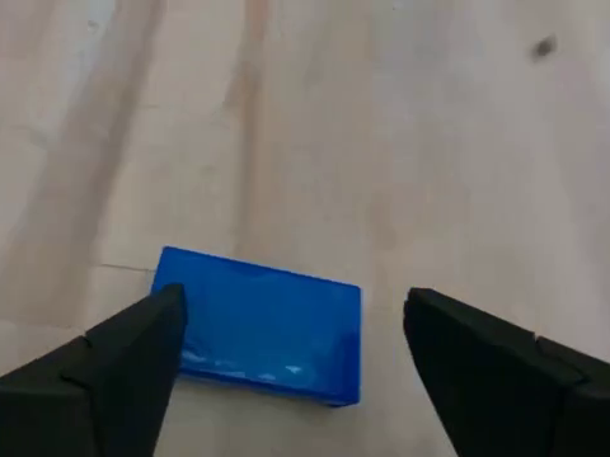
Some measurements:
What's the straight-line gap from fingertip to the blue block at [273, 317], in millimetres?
About 7mm from the blue block at [273, 317].

